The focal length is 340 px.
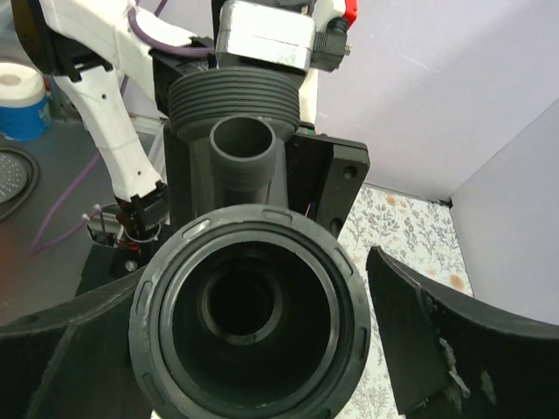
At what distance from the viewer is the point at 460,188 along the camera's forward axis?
3.181ft

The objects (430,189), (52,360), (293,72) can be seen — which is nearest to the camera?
(52,360)

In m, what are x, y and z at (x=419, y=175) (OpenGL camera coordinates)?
(0.388, 0.106, -0.950)

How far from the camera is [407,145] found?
86.9 centimetres

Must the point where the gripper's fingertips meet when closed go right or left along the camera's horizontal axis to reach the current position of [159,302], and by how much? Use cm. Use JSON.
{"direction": "left", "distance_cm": 3.3}

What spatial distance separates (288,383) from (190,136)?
10.2 cm

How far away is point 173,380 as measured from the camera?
0.092m

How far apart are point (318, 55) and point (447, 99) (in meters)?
0.718

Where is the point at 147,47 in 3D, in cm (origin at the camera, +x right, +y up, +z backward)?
(-11.8, 14.8, -30.4)

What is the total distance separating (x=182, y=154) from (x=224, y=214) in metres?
0.090

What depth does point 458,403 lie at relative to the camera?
0.247 feet

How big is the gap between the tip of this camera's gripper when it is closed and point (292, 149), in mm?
72

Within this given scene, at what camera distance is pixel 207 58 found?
12.09 inches

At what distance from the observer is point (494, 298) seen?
785 millimetres

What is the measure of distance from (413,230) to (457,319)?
0.863 metres

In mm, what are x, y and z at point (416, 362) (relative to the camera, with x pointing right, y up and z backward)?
(39, -43, -98)

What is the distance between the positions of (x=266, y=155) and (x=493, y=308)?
7.5 centimetres

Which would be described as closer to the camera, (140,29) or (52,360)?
(52,360)

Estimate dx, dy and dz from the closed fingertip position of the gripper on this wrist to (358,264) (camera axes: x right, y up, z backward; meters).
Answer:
(0.179, -0.097, -0.624)

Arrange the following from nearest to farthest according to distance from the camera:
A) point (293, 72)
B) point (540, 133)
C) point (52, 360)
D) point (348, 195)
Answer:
point (52, 360) → point (293, 72) → point (348, 195) → point (540, 133)

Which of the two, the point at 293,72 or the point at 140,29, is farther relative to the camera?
the point at 140,29

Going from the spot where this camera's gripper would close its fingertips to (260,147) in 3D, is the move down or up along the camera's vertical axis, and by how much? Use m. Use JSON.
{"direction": "up", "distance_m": 0.042}

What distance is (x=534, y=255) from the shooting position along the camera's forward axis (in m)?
0.715

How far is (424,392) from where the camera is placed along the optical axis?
0.301 ft

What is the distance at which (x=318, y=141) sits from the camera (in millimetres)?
190

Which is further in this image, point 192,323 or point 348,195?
point 348,195

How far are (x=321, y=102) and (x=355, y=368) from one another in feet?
2.471
